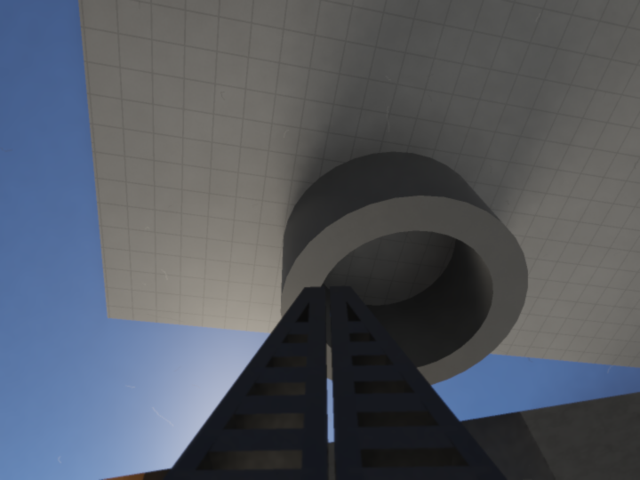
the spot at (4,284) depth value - 223 mm
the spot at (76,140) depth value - 187 mm
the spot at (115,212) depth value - 204 mm
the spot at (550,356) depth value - 272 mm
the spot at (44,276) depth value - 222 mm
